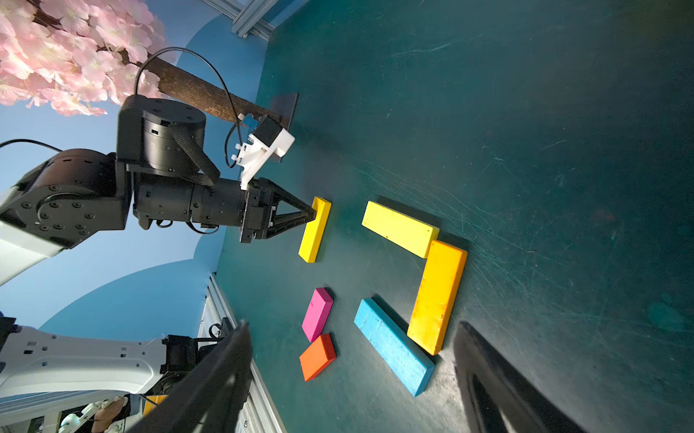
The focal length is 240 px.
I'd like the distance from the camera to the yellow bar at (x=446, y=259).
Roughly 211 mm from the viewpoint.

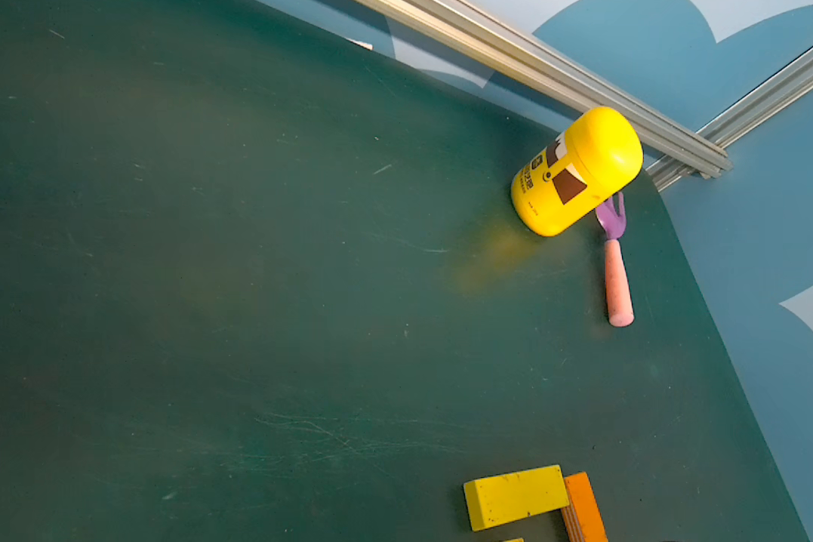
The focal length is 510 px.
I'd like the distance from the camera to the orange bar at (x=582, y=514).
Roughly 372 mm from the viewpoint.

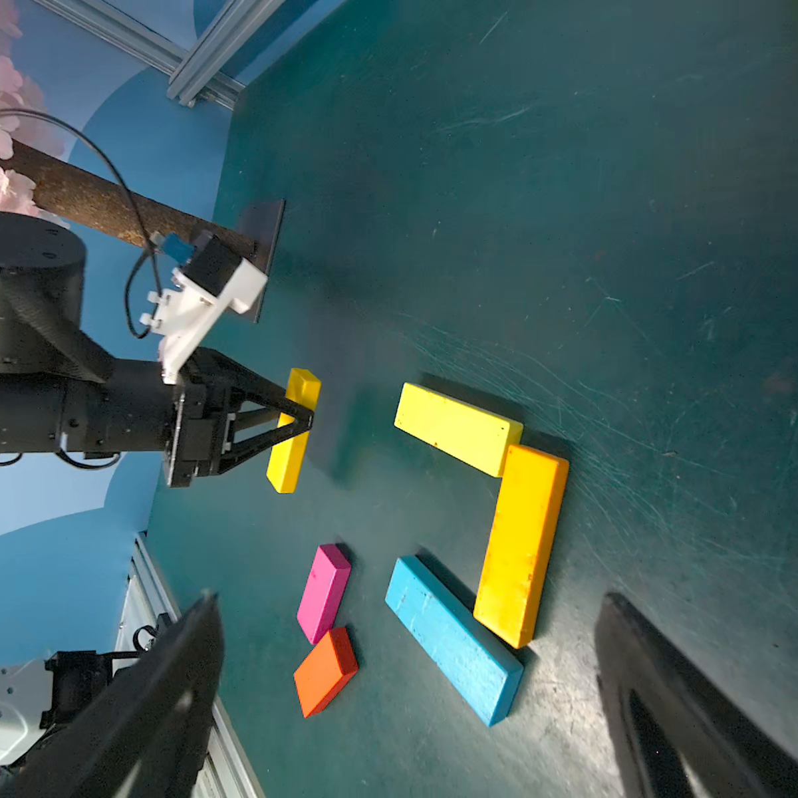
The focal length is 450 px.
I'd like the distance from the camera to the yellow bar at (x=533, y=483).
Roughly 223 mm from the viewpoint.

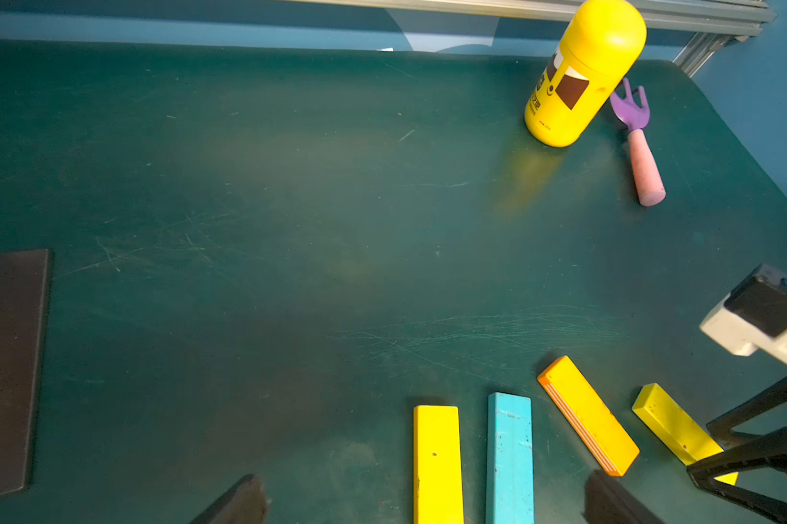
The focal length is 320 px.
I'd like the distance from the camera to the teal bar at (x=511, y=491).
Roughly 210 mm from the viewpoint.

